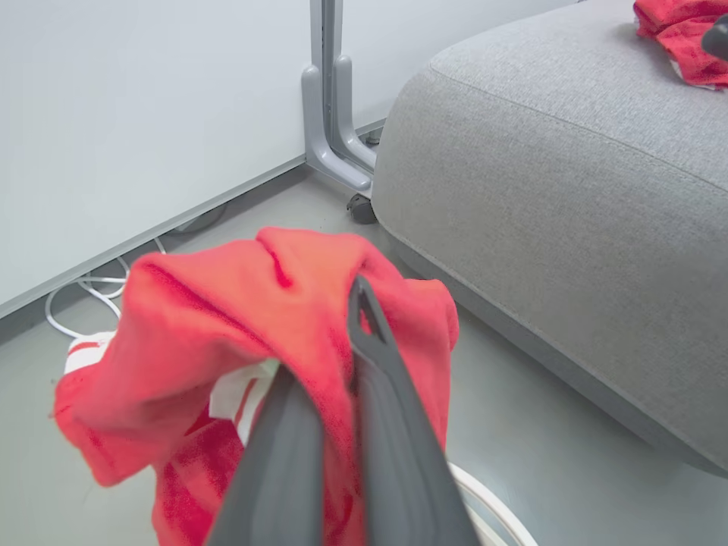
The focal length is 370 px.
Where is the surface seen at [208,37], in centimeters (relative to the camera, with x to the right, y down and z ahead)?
(-21.0, -32.0, 47.5)

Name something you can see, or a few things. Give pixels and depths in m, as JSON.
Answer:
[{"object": "grey frame leg", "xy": [334, 114], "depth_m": 0.728}, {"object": "caster", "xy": [360, 208], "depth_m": 0.709}]

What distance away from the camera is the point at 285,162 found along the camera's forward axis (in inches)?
27.97

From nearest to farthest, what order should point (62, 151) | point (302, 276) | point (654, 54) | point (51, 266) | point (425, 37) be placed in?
point (302, 276), point (654, 54), point (62, 151), point (51, 266), point (425, 37)

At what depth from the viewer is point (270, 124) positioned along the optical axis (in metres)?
0.631

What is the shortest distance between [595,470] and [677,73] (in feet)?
1.452

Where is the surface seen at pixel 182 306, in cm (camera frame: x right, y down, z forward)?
(-4.1, 0.8, 8.1)

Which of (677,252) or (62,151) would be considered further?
(62,151)

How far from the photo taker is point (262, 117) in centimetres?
61.2

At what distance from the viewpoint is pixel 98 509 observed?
0.396 m

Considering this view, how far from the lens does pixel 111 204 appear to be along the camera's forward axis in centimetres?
50.6

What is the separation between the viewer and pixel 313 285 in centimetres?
8.5

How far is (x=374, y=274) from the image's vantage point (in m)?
0.109

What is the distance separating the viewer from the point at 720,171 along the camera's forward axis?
0.906ft

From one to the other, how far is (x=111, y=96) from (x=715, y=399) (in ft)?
2.312

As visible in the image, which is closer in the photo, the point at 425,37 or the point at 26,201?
the point at 26,201

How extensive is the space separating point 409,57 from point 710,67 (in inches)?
23.63
